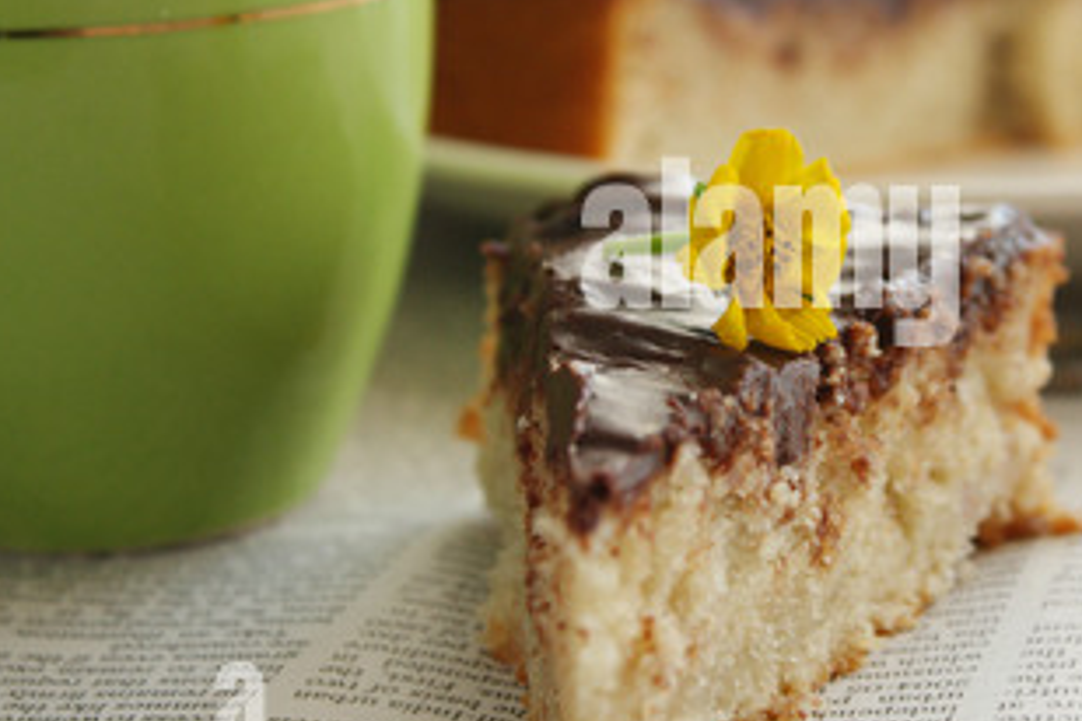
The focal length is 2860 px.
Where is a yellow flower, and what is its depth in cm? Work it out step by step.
Location: (772, 232)
Edges: (761, 131), (779, 348)
Size in the image = √((779 − 761)² + (348 − 131)²) = 218 px
Actual size ≈ 2.4 cm
Distance = focal length × actual size ÷ size in the image = 2860 × 2.4 ÷ 218 = 31.5 cm
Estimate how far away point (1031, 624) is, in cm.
33.2
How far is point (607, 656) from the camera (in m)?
0.293
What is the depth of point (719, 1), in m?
0.471
